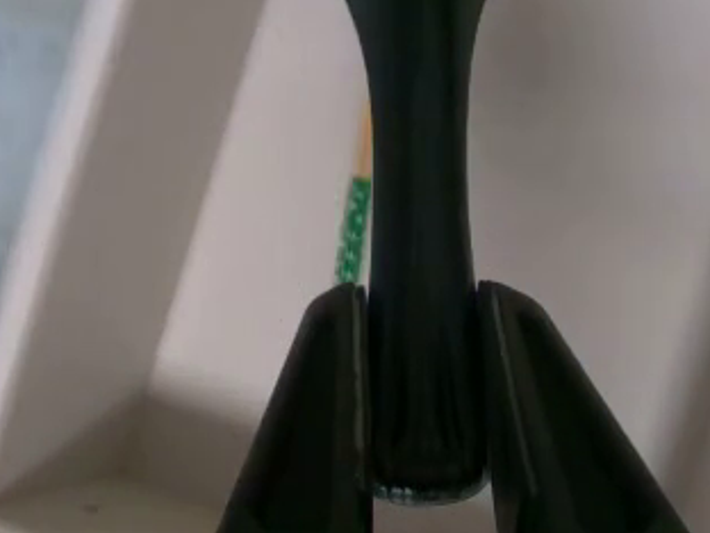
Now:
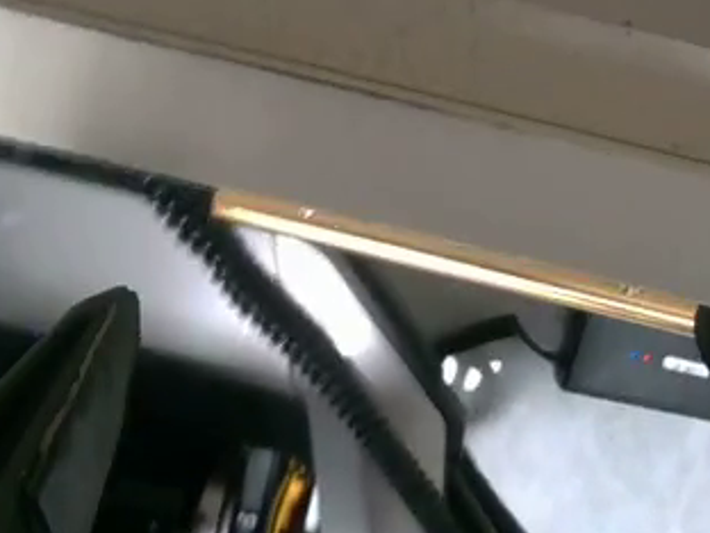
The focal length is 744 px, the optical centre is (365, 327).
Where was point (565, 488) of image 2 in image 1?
out of view
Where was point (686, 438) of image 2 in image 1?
out of view
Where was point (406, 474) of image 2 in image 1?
out of view
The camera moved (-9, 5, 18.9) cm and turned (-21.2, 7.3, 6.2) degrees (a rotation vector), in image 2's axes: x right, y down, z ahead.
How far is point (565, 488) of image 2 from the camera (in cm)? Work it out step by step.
In image 1: out of view, so can't triangulate
Depth by eye ≈ 78.7 cm
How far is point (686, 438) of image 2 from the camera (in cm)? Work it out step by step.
In image 1: out of view, so can't triangulate
Depth by eye ≈ 74.3 cm
